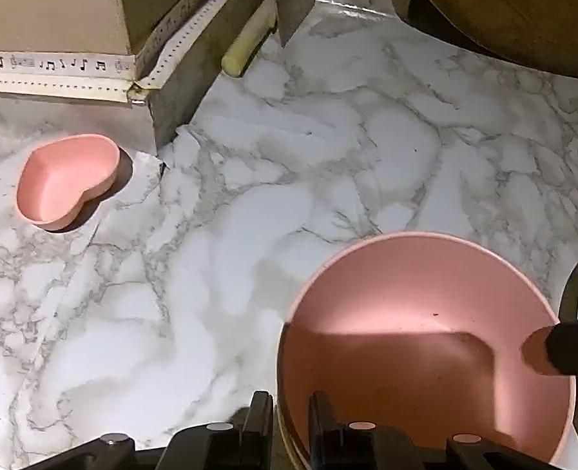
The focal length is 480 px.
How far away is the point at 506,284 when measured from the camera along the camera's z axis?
176 millimetres

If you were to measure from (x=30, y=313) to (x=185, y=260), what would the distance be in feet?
0.333

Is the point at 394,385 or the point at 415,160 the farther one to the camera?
the point at 415,160

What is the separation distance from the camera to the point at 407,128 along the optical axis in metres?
0.354

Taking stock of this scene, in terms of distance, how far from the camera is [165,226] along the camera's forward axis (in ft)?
0.965

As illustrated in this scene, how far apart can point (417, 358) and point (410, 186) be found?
6.16 inches

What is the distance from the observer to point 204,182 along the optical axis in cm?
31.4

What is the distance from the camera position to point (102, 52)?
0.272 meters

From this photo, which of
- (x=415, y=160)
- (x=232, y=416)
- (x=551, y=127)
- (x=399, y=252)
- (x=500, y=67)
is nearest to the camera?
(x=399, y=252)

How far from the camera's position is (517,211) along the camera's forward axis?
31.8cm

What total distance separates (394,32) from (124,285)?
0.337 meters

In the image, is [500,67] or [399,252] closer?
[399,252]

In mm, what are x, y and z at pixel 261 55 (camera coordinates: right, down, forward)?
(-23, -155, 394)

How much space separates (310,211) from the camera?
30.6 centimetres

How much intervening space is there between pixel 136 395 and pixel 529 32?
17.18 inches

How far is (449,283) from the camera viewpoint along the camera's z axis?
0.621 ft

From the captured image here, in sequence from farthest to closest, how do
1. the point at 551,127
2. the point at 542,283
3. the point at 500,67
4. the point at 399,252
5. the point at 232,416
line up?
the point at 500,67 → the point at 551,127 → the point at 542,283 → the point at 232,416 → the point at 399,252

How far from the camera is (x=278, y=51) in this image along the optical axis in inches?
15.65

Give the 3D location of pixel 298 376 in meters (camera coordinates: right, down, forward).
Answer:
(0.003, 0.051, 0.170)

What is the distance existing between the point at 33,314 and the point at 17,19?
192 millimetres

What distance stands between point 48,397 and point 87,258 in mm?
89

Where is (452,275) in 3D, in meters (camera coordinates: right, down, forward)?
(0.066, 0.016, 0.188)
